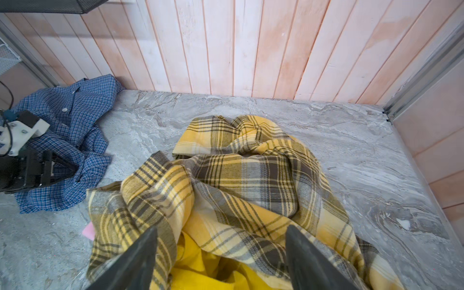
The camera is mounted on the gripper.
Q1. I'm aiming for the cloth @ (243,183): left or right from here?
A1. right

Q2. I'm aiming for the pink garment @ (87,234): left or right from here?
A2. left

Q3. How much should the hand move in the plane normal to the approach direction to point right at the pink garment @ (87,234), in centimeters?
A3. left by 26.8 and down by 21.5

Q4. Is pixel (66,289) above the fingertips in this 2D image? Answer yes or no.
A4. no

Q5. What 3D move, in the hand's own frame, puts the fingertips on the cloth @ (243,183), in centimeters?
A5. right by 3.5, down by 7.3 and forward by 12.8

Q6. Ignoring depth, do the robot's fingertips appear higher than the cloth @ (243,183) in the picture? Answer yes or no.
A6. no

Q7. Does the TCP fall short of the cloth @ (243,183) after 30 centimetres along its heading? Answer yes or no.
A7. no

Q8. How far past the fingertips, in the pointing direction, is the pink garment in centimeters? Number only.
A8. 15.6

